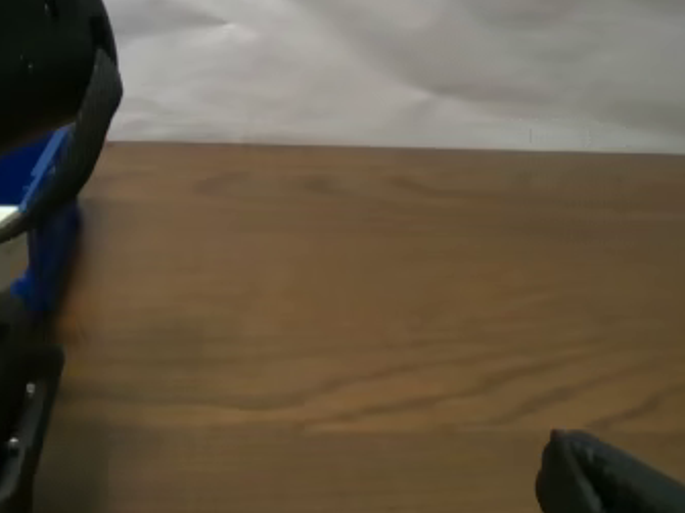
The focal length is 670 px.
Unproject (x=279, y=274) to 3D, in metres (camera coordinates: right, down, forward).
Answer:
(-0.043, 0.012, 0.441)

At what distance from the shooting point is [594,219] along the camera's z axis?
1.855 feet

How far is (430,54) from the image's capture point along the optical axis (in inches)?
23.45

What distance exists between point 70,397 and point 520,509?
0.709 feet

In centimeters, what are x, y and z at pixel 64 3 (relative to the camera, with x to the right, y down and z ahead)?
(-6.6, -6.1, 15.0)

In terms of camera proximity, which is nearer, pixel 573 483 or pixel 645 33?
pixel 573 483

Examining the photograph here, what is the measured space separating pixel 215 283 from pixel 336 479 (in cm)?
16.2

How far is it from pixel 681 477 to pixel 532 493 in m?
0.08

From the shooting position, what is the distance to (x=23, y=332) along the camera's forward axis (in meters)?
0.21

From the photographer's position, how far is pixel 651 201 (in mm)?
608

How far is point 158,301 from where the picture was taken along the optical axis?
1.310 ft

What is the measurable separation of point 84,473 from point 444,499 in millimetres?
159

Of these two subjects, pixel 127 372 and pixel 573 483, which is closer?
pixel 573 483

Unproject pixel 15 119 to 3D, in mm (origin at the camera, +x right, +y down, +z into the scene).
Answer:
(-76, -32, 144)

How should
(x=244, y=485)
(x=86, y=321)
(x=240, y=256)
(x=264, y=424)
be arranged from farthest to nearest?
(x=240, y=256)
(x=86, y=321)
(x=264, y=424)
(x=244, y=485)

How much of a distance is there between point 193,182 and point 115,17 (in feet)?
0.49

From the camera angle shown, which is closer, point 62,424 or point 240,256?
point 62,424

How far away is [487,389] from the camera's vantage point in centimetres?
37.7

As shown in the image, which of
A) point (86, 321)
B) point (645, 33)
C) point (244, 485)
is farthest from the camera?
point (645, 33)

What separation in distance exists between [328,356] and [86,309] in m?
0.14

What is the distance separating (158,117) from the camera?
0.57m

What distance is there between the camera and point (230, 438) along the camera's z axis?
0.32 meters

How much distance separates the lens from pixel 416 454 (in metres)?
0.33
